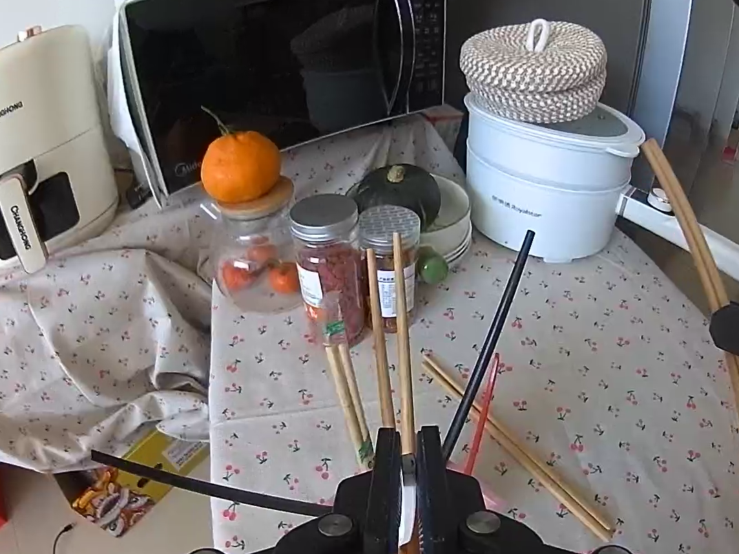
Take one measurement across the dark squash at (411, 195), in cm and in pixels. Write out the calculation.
True size ≈ 9.7 cm
Endpoints: (360, 180), (440, 204)
Apparent size = √((440 − 360)² + (204 − 180)²) = 84 px
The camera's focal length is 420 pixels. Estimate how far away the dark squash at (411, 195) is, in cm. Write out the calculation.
Depth = focal length × true size ÷ apparent size = 420 × 9.7 ÷ 84 = 48.5 cm
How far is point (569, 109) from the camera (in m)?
0.38
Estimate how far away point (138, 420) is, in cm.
52.5
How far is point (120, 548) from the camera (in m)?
0.53
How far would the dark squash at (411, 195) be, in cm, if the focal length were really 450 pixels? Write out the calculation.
Depth = focal length × true size ÷ apparent size = 450 × 9.7 ÷ 84 = 52.0 cm
